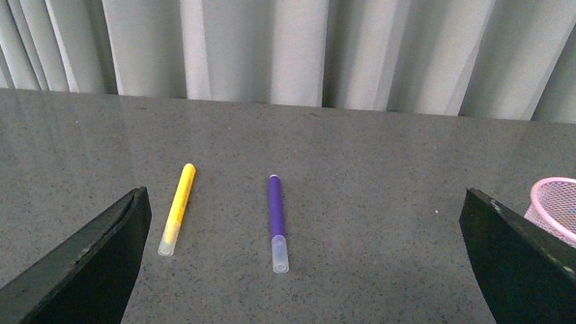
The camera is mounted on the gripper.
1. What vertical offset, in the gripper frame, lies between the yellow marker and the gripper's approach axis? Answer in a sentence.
In the tool frame, the up-or-down offset from the tool line to the yellow marker is 23.0 cm down.
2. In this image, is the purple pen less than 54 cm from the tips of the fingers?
Yes
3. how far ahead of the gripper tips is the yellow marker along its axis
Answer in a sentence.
The remaining forward travel before the fingers are even with the yellow marker is 23.4 cm.
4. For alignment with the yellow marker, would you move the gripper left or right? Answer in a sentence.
With respect to the fingers, the yellow marker is located on the left.
